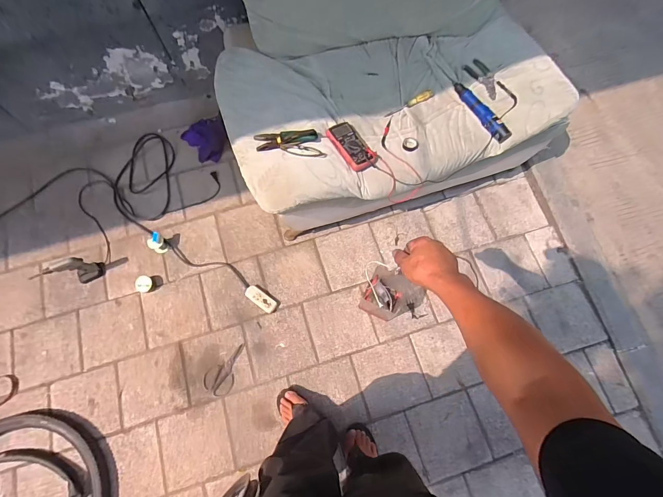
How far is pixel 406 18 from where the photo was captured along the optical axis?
3.989ft

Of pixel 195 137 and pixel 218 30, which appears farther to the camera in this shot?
pixel 195 137

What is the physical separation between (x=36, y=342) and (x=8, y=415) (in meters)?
0.257

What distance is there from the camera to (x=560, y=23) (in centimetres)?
162.9

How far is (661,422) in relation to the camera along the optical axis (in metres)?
1.264

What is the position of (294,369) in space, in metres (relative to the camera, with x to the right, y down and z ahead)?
(-0.143, 0.464, 1.323)

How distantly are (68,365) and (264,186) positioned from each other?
3.428ft

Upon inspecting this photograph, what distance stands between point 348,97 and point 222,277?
844 mm

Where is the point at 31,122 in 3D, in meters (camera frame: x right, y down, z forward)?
(-1.241, -0.521, 1.426)

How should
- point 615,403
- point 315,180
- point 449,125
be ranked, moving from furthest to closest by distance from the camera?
1. point 615,403
2. point 449,125
3. point 315,180

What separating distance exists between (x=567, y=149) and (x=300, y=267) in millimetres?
1238

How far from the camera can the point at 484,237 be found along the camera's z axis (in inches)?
56.45

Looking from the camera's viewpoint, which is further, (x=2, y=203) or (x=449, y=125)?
(x=2, y=203)

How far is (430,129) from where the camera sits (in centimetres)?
118.4

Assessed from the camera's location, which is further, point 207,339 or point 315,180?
point 207,339

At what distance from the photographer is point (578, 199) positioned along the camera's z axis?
1.387m

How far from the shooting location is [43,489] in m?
1.180

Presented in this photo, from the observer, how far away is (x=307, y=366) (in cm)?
132.2

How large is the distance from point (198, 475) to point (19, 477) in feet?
2.013

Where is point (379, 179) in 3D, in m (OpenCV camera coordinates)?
(0.157, -0.224, 1.128)

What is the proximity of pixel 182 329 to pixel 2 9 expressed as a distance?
1.197m

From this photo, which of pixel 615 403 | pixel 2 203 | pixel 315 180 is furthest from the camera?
pixel 2 203

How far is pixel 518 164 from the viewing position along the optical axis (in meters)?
1.409
